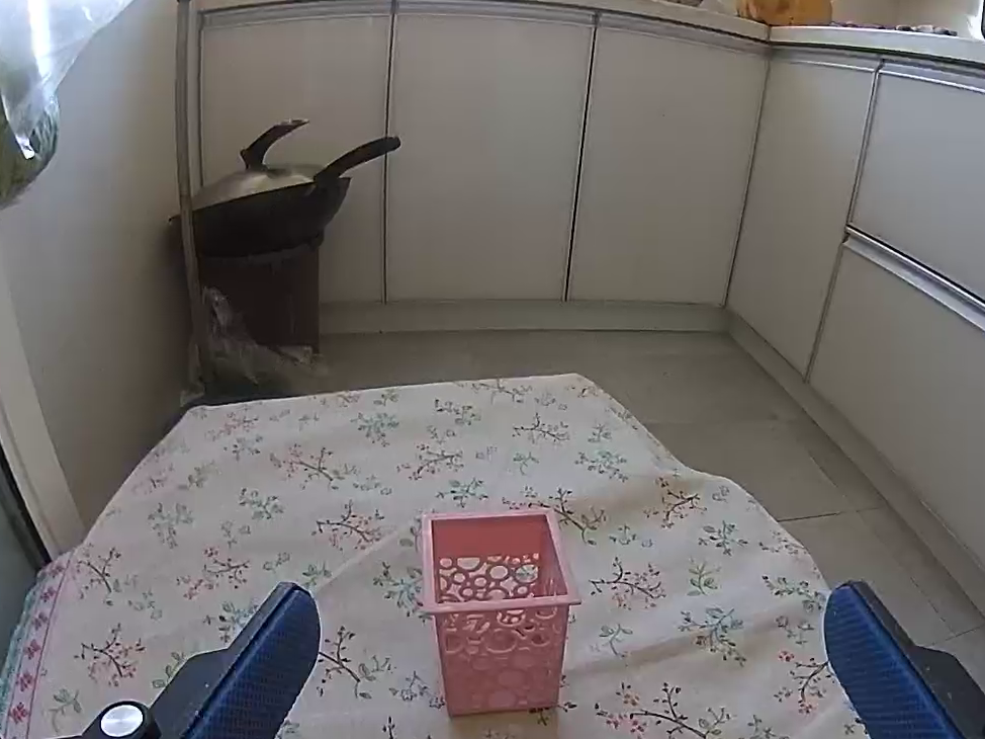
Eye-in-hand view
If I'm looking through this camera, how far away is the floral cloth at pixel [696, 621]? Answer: 41.1 centimetres or so.
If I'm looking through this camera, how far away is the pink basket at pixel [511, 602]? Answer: 29.0 centimetres or so.
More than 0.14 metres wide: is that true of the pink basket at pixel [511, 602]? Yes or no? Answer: no
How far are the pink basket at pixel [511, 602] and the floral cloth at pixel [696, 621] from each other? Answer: Best guess: 17.5 centimetres.
